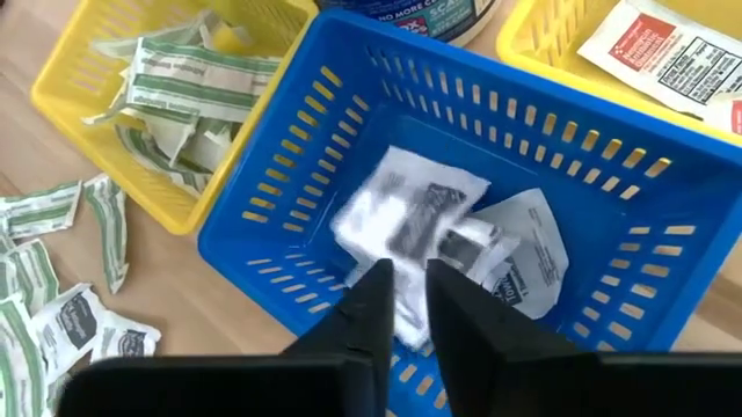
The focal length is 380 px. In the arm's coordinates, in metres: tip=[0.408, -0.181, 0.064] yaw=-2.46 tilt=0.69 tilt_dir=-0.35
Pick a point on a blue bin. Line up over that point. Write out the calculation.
Blue bin: pixel (649, 302)
Spot straight below the gripper: (458, 278)
Offset right in the picture ~ 0.063 m
Offset up in the picture ~ -0.010 m
Picture right, in the arm's axes = (cos(yaw), sin(yaw)) = (cos(-2.46), sin(-2.46)) = (-0.777, -0.630)
Picture up, in the arm's axes = (-sin(yaw), cos(yaw)) = (0.630, -0.777)
Move = offset right * picture right + offset up * picture up = 0.063 * (-0.777, -0.630) + (-0.010) * (0.630, -0.777) = (-0.055, -0.032) m
New position = tip + move = (0.408, -0.181) + (-0.055, -0.032) = (0.353, -0.213) m
Distance to move = sqrt((-0.055)**2 + (-0.032)**2) = 0.064 m
Lined up before the move (within 0.02 m)? 0.064 >= 0.02, so no
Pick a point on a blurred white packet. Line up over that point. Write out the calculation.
Blurred white packet: pixel (408, 226)
Spot straight below the gripper: (458, 278)
Offset right in the picture ~ -0.016 m
Offset up in the picture ~ 0.020 m
Picture right, in the arm's axes = (cos(yaw), sin(yaw)) = (cos(-2.46), sin(-2.46)) = (-0.777, -0.630)
Picture up, in the arm's axes = (-sin(yaw), cos(yaw)) = (0.630, -0.777)
Move = offset right * picture right + offset up * picture up = -0.016 * (-0.777, -0.630) + 0.020 * (0.630, -0.777) = (0.025, -0.005) m
New position = tip + move = (0.408, -0.181) + (0.025, -0.005) = (0.433, -0.186) m
Distance to move = sqrt(0.025**2 + (-0.005)**2) = 0.025 m
Lined up before the move (within 0.02 m)? 0.025 >= 0.02, so no
